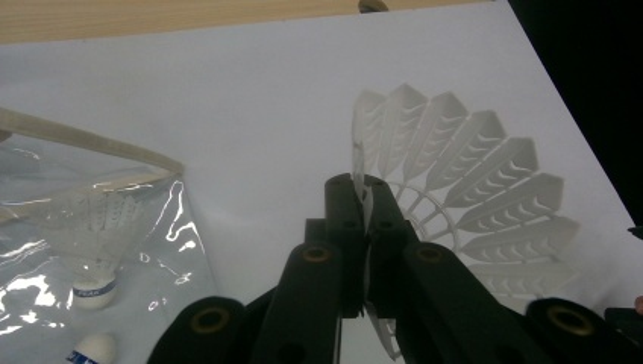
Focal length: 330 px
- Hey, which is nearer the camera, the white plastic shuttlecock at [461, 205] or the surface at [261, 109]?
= white plastic shuttlecock at [461, 205]
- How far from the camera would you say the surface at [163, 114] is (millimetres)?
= 306
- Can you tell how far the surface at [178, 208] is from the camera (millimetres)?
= 288
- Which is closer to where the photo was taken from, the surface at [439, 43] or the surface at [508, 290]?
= surface at [508, 290]
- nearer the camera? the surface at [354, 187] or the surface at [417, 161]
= surface at [354, 187]
